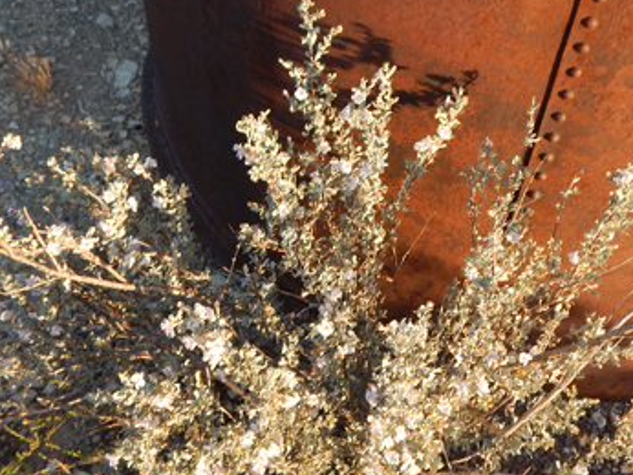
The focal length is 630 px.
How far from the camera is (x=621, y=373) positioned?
2456mm

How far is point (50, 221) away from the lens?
3354mm

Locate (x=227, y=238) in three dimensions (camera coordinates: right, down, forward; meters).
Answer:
(-0.39, 0.00, 2.79)

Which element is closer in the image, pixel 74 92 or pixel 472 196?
pixel 472 196

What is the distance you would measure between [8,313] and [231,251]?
0.93 m

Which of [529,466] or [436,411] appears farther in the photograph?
[529,466]

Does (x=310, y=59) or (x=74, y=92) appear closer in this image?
(x=310, y=59)

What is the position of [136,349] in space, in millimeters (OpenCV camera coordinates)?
(-679, 418, 2460)

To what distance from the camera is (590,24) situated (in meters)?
1.42

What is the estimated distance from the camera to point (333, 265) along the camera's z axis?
2019 mm

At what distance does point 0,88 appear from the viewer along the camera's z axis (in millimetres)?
4031

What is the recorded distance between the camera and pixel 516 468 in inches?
99.9

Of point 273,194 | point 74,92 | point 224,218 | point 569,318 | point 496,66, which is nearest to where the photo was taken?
point 496,66

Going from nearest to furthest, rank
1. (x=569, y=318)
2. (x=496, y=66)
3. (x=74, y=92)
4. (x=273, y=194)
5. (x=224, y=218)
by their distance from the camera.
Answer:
1. (x=496, y=66)
2. (x=273, y=194)
3. (x=569, y=318)
4. (x=224, y=218)
5. (x=74, y=92)

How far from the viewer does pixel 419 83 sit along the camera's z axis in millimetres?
1706

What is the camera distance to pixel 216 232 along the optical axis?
112 inches

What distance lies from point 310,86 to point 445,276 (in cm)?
85

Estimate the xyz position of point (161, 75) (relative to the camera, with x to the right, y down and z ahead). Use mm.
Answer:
(-676, -717, 2728)

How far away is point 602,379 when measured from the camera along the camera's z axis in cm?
252

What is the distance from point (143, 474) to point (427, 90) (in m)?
1.32

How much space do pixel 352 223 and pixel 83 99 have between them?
2.75m

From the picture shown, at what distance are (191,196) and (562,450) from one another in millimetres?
1942

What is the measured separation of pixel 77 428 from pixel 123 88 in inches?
86.2
